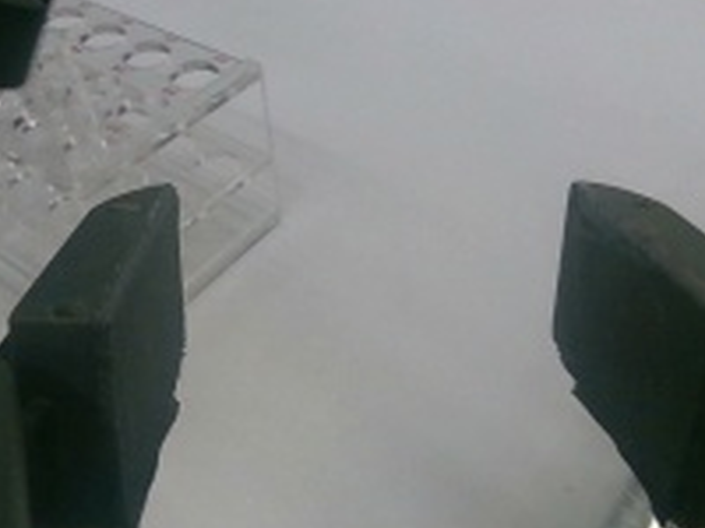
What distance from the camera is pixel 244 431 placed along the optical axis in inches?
9.50

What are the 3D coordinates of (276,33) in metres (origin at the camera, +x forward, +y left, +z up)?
(0.407, 0.041, 0.124)

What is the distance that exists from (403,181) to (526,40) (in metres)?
0.128

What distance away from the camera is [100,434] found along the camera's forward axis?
2.94 inches

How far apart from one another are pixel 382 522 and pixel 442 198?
0.140 m

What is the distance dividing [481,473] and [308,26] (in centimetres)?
27.0

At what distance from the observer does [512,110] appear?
35.3 centimetres

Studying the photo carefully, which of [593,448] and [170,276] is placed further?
[593,448]

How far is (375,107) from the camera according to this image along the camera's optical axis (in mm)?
358

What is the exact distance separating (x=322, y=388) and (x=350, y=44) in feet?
0.700

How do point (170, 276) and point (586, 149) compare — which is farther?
point (586, 149)

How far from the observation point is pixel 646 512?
146 millimetres

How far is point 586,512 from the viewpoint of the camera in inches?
8.72

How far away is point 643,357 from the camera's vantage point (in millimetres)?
88

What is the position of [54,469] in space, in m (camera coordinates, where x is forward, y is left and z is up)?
(0.076, 0.030, -0.021)

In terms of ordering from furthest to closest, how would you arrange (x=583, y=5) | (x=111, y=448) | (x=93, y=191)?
(x=583, y=5) → (x=93, y=191) → (x=111, y=448)

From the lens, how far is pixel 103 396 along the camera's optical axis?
0.073m
